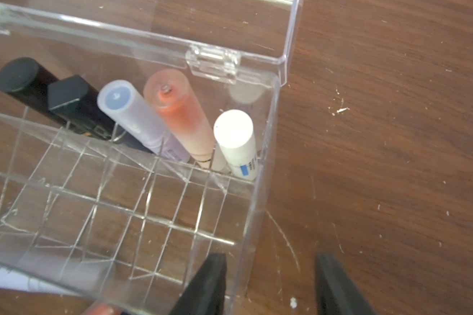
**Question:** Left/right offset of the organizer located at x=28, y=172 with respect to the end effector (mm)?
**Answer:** Left: 182mm.

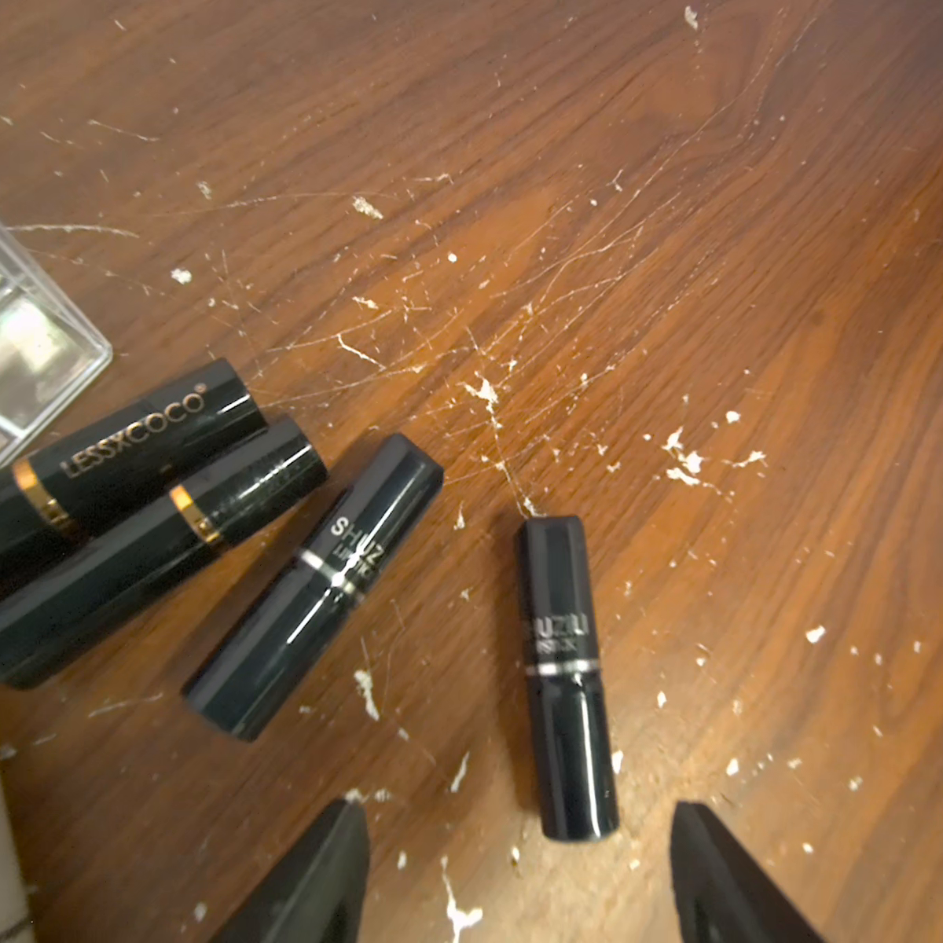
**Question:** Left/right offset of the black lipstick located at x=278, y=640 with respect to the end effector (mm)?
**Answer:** Left: 54mm.

